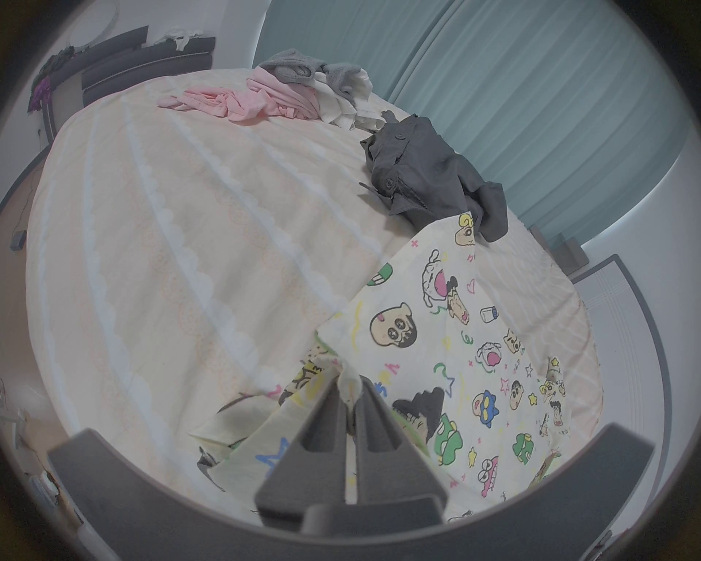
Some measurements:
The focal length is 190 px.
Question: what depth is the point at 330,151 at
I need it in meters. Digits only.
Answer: 0.270

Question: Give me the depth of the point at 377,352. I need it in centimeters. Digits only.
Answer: 13.9

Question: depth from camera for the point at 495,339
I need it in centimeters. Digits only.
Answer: 21.9

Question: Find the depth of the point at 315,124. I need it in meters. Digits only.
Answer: 0.306

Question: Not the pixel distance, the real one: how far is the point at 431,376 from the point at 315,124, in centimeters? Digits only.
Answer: 44.4

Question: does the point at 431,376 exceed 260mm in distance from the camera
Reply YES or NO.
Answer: NO

